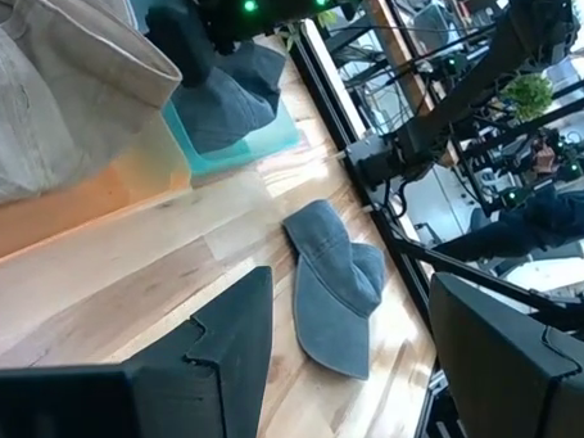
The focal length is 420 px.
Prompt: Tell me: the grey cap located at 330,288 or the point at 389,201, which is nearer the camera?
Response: The grey cap located at 330,288

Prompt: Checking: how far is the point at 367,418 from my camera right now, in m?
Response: About 0.536 meters

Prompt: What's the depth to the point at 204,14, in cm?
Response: About 37.7 centimeters

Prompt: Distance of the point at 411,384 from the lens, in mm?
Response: About 668 millimeters

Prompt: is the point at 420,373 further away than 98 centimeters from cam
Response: No

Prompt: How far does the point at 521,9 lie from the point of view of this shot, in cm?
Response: About 42.7 centimeters

